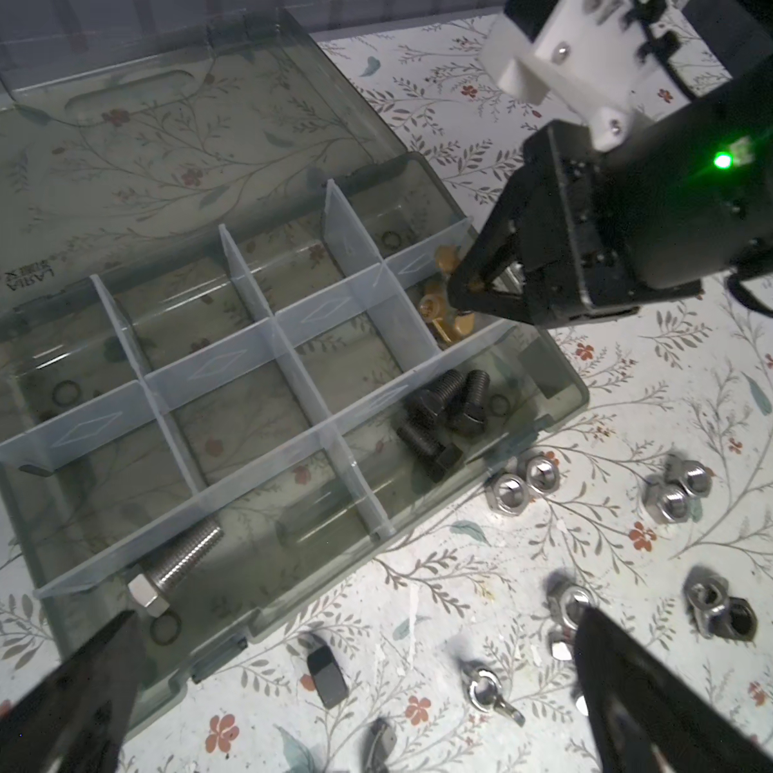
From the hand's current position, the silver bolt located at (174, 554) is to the left.
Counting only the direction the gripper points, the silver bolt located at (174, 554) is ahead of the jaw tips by eleven centimetres.
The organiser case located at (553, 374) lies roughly twenty-three centimetres from the fingertips.
